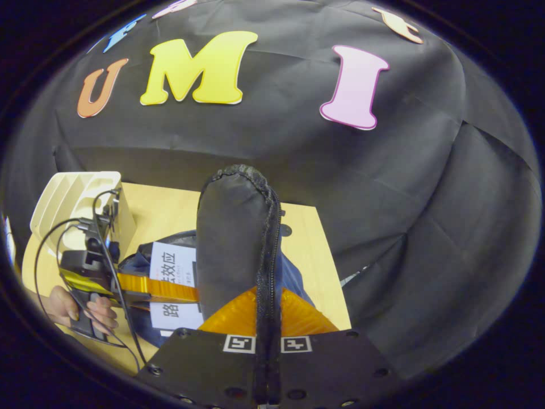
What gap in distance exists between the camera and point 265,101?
17.94 inches

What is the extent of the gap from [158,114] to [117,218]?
399 millimetres

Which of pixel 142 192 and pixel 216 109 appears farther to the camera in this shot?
pixel 142 192

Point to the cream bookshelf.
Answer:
(71,199)

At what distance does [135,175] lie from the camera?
612mm

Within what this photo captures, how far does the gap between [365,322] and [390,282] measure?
332mm

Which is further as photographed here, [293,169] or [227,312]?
[293,169]

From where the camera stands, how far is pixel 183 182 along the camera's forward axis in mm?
641

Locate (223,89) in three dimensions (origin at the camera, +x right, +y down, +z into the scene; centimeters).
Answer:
(-13.3, -38.3, 43.4)

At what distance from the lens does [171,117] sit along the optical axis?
1.579 feet

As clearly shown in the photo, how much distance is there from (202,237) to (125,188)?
0.721 meters

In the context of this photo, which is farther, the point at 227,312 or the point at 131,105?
the point at 131,105

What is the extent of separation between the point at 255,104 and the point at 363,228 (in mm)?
669

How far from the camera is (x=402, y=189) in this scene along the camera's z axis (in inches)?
23.18

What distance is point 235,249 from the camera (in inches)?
5.62

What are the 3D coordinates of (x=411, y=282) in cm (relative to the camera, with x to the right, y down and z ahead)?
(62.2, 36.2, 58.6)

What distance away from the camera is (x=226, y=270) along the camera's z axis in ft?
0.473

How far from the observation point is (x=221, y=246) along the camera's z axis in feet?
0.495
